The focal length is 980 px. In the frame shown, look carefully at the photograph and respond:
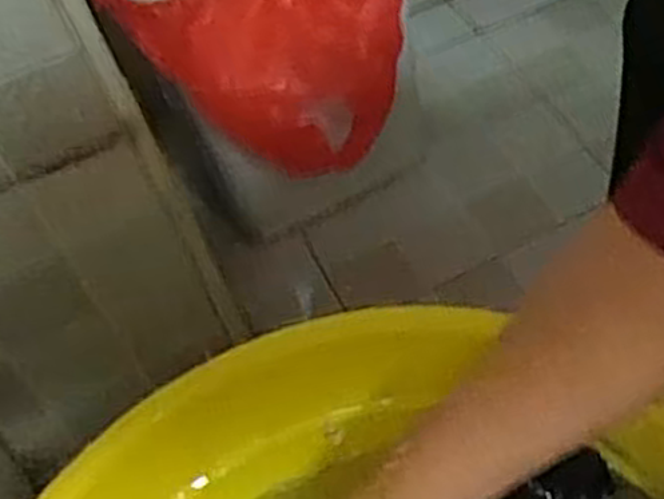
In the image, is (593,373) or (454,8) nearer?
(593,373)

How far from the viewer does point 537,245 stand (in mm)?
962

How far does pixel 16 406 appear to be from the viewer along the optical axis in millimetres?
838

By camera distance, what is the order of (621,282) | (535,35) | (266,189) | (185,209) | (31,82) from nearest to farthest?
(621,282), (31,82), (185,209), (266,189), (535,35)

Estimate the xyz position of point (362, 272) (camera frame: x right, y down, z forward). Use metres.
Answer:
(0.033, 0.023, 1.019)

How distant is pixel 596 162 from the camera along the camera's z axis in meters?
1.047

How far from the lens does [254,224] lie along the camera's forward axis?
3.229 feet

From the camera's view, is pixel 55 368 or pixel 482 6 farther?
pixel 482 6

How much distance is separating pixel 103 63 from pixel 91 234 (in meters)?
0.145

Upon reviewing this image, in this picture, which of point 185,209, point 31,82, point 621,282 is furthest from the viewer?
point 185,209

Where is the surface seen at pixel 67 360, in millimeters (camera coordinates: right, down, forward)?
(-208, 88, 833)

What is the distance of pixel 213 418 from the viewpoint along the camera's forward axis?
0.513 metres

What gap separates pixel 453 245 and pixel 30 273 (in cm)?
44.8

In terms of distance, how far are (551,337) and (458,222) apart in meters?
0.670

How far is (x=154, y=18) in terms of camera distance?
767 mm

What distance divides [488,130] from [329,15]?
0.284 m

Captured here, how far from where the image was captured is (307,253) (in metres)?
1.004

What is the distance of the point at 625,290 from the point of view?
35.2 centimetres

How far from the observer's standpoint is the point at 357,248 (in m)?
1.017

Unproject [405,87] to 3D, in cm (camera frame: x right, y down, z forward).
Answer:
(7.9, -17.3, 104.5)

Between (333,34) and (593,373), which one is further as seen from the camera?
(333,34)

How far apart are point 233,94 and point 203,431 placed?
394 millimetres

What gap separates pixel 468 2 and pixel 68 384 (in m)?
0.706
